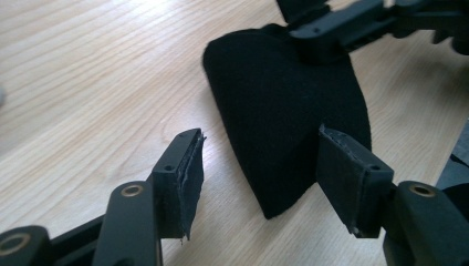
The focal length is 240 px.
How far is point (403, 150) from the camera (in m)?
0.15
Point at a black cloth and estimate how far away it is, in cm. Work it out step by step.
Position in the image: (280, 95)
Edges: (228, 133), (357, 86)
Size in pixels = √((357 - 228)² + (133 - 86)²) = 137 px
Physical size ≈ 6.8 cm
Depth = focal length · physical size / size in pixels = 240 · 6.8 / 137 = 11.9 cm
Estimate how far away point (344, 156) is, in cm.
7.5
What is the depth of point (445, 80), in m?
0.18
